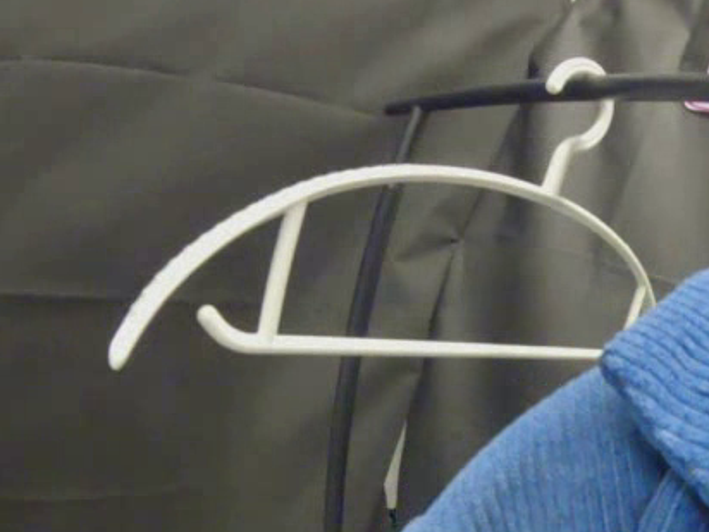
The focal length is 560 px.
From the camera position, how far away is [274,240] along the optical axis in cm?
92.7

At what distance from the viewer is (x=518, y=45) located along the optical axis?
1.075 m

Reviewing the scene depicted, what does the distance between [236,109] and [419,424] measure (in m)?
0.732

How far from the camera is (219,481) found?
901 mm

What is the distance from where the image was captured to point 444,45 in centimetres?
102.2

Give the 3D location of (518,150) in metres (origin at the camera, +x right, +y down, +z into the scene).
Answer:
(0.297, -0.258, 1.019)

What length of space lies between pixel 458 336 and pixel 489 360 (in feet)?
0.294

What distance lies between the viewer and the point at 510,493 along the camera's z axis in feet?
0.364

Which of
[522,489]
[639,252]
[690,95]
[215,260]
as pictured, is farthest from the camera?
[215,260]

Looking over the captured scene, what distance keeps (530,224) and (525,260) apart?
0.245ft

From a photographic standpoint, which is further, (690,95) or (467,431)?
(467,431)

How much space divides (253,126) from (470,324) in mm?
560

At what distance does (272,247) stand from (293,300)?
107 mm

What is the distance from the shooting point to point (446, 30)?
1.021m

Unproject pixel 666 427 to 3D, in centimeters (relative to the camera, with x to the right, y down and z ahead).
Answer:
(5.2, 3.1, 7.8)

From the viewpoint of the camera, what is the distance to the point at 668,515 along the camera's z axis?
0.080 m

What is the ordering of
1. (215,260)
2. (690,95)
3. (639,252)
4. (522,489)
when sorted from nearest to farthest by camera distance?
(522,489) < (690,95) < (639,252) < (215,260)

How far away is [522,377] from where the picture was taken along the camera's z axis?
2.820 ft

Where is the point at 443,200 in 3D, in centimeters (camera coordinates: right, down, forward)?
(16.0, -13.8, 102.6)

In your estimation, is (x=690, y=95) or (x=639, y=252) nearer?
(x=690, y=95)

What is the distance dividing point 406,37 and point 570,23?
38.1 cm

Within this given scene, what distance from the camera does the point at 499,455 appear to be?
118 millimetres

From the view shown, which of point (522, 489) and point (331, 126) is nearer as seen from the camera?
point (522, 489)
